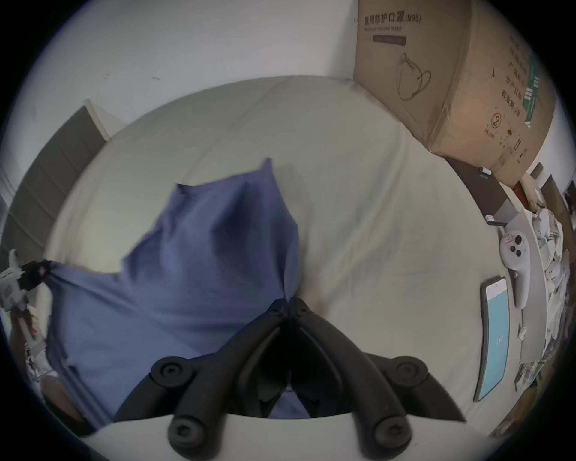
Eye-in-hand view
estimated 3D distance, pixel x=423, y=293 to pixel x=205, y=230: 8.7 inches.
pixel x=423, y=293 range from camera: 4.7 inches.
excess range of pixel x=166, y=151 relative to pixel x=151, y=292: 5.1 inches.
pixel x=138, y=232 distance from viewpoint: 6.6 inches.
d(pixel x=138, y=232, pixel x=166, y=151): 7.6 inches.
